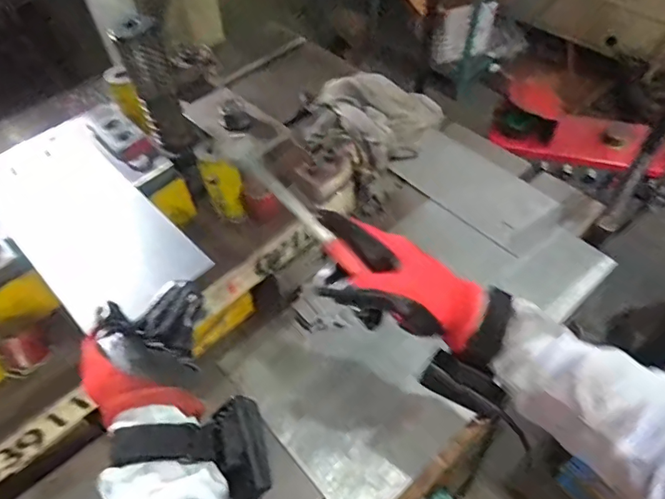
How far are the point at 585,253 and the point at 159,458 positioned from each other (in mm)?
622

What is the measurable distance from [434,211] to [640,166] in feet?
2.38

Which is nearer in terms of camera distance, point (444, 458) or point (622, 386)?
point (622, 386)

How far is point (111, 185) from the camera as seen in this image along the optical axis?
1.731 ft

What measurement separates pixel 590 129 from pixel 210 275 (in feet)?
3.38

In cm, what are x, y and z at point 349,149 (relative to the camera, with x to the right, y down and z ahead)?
(2.1, -12.6, 62.5)

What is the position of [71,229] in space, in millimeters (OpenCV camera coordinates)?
(-262, -20, 494)

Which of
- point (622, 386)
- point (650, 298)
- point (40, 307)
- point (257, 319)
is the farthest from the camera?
point (650, 298)

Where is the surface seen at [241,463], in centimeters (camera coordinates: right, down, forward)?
(-6.3, 14.9, 34.4)

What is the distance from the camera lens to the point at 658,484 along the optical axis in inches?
13.21

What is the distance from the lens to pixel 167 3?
0.97 m

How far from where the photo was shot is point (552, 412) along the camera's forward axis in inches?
15.09

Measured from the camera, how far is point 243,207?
23.18 inches

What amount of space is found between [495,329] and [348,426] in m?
0.26

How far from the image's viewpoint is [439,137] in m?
0.86

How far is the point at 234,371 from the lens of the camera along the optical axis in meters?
0.62

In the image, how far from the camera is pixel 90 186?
52.9 centimetres

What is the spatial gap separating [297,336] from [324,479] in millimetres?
180

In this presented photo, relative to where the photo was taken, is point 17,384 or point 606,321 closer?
point 17,384

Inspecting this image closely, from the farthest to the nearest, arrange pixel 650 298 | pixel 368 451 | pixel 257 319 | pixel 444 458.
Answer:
pixel 650 298 > pixel 444 458 > pixel 257 319 > pixel 368 451

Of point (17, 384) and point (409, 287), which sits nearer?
point (409, 287)

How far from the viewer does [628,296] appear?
5.900 feet

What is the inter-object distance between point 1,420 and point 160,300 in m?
0.23
